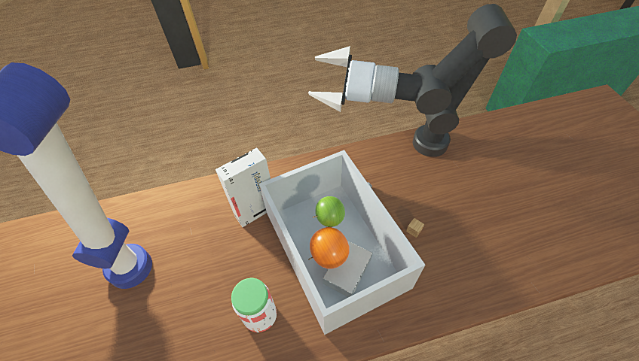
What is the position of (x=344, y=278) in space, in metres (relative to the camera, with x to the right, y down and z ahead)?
(0.050, 0.194, 0.718)

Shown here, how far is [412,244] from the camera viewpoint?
79.5 cm

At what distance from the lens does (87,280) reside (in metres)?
0.764

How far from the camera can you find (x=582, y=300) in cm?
150.2

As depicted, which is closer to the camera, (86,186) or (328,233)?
(86,186)

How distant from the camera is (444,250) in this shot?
78.6 centimetres

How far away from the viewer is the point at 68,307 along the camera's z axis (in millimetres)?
732

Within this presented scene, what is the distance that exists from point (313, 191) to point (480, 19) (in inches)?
19.12

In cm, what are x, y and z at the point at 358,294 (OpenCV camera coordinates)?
(6.5, 19.2, 61.3)

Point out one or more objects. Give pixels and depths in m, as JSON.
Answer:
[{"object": "block", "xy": [414, 227], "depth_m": 0.791}, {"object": "box", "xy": [349, 271], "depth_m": 0.727}, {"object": "jar", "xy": [254, 304], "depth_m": 0.607}]

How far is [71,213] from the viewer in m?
0.531

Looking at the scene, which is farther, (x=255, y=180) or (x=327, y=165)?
(x=327, y=165)

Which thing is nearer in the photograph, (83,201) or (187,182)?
(83,201)

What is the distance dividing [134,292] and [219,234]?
203 millimetres

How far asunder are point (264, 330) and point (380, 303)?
227mm

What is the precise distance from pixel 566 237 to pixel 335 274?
1.696 ft

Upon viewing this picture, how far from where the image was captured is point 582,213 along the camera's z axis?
2.723 feet

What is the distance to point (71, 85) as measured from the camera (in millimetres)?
2395
